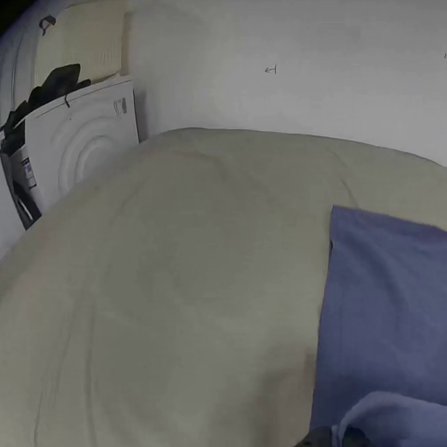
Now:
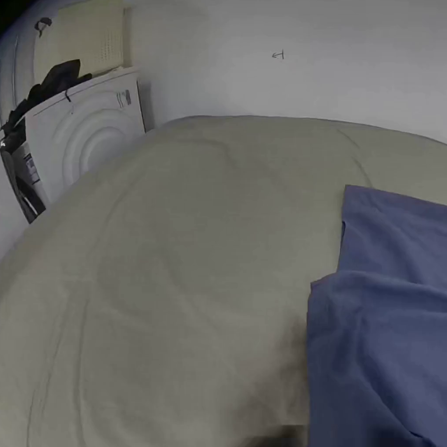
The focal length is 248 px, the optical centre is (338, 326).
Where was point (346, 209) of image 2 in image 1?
[333, 229]
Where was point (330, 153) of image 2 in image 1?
[318, 171]
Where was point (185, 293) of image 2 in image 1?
[187, 305]
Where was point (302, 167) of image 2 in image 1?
[292, 186]
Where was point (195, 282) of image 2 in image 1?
[197, 295]
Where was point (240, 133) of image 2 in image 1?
[232, 147]
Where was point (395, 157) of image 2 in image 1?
[379, 174]
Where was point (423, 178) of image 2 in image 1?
[404, 196]
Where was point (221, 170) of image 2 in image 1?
[215, 186]
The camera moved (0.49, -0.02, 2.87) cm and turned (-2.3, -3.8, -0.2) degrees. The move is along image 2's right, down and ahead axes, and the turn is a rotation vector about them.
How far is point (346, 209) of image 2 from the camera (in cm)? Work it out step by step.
In image 1: (333, 229)
Lens distortion: too large to triangulate
Depth by eye: about 28.5 cm
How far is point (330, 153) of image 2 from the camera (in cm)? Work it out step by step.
In image 1: (318, 171)
Lens distortion: too large to triangulate
Depth by eye: about 41.8 cm
